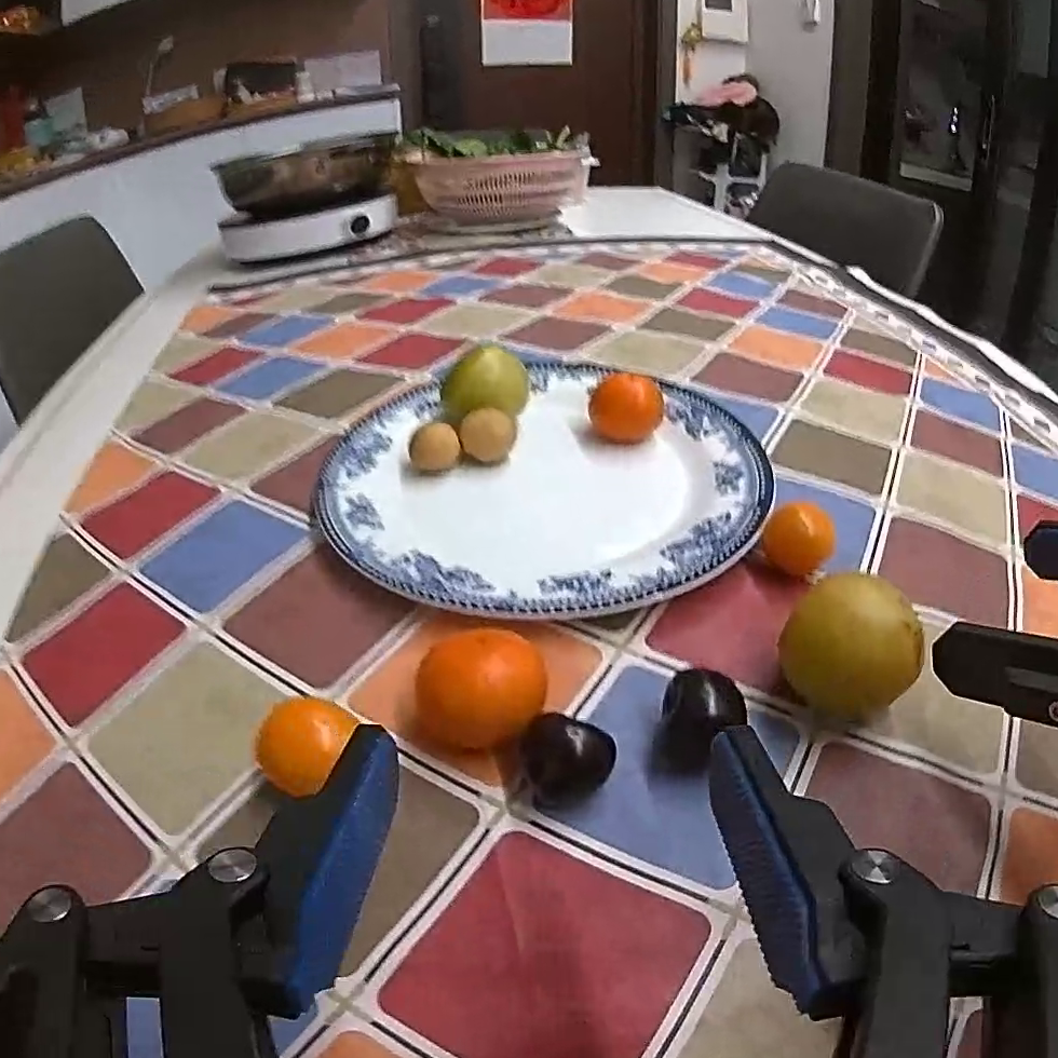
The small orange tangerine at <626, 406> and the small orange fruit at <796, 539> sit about 12 cm from each other.
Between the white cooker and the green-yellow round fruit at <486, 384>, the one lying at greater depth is the white cooker.
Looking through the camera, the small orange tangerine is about 34 cm away.
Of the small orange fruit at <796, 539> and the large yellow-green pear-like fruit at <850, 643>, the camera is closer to the large yellow-green pear-like fruit.
